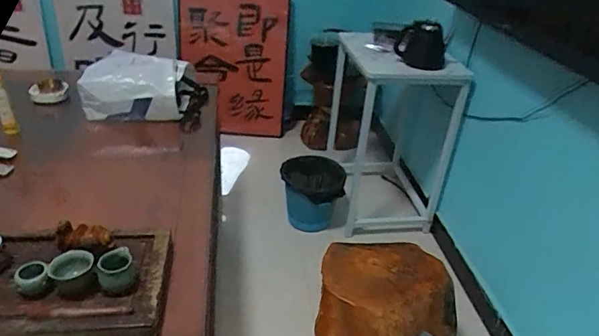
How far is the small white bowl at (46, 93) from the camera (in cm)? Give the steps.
Endpoints: (28, 91), (68, 91)
Real size: about 14.5 cm
Size in the image = 68 - 28 = 40 px
Focal length: about 460 px
Distance = focal length * real size / size in the image = 460 * 14.5 / 40 = 166.8 cm
